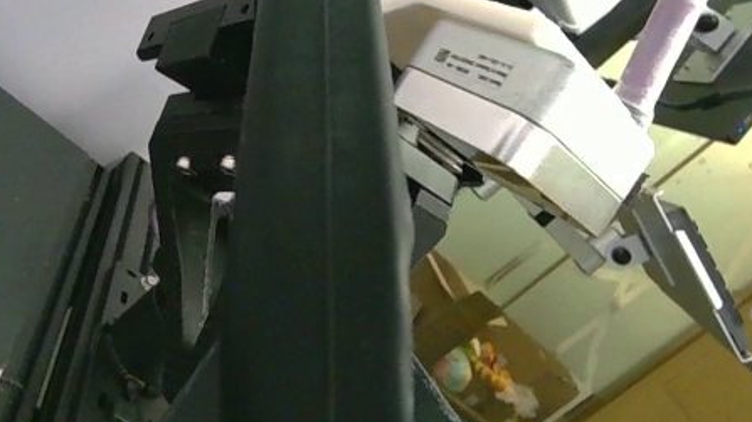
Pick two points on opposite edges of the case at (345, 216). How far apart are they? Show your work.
True size ≈ 1.5 cm
Edges: (236, 216), (409, 216)
Apparent size = 409 − 236 = 173 px
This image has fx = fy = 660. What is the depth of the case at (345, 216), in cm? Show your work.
Distance = focal length × true size ÷ apparent size = 660 × 1.5 ÷ 173 = 5.7 cm
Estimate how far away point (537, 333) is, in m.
3.295
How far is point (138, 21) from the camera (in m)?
0.709
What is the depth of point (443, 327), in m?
3.202
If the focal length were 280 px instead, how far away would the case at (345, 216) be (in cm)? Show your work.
Distance = focal length × true size ÷ apparent size = 280 × 1.5 ÷ 173 = 2.4 cm
